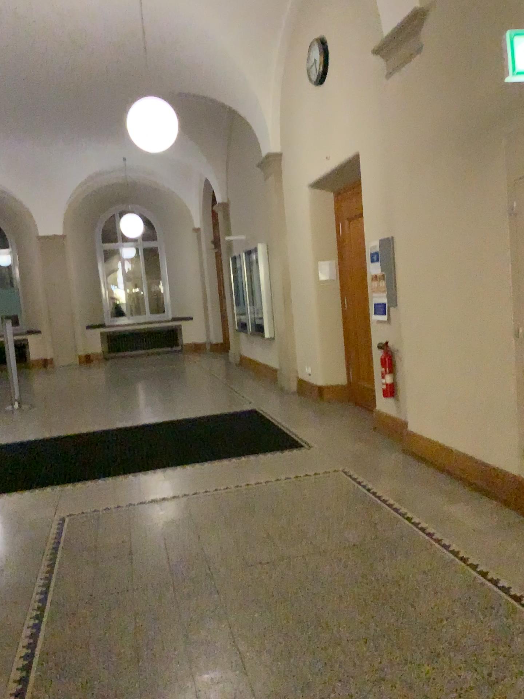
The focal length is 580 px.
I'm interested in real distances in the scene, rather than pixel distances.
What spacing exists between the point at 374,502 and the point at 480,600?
1258 millimetres

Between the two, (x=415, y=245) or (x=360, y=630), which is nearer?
(x=360, y=630)

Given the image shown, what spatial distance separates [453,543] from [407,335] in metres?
1.94

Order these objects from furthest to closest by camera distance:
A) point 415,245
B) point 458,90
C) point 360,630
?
point 415,245
point 458,90
point 360,630

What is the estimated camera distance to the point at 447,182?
389 cm

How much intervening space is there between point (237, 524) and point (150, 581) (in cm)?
78

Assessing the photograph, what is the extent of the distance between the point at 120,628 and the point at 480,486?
243 cm

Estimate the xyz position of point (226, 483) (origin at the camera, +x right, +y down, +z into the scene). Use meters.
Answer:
(-0.26, 1.08, 4.42)

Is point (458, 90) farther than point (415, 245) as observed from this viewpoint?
No

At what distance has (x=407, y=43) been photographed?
4.20 m

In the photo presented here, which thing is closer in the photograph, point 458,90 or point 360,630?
point 360,630

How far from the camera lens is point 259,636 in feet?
7.93

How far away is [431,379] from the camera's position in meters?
4.41

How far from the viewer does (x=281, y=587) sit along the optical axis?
280 cm

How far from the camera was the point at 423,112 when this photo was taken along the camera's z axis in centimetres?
410

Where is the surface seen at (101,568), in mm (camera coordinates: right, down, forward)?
(-865, 1224, 3146)

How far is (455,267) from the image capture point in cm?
391

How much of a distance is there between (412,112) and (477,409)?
2187mm

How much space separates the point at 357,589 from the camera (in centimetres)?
271

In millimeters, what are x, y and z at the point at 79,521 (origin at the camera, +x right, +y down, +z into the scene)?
(-1195, 1182, 3824)

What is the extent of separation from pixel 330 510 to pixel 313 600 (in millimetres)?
1091

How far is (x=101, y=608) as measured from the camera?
2.73 m

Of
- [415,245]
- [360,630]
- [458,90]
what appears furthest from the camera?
[415,245]
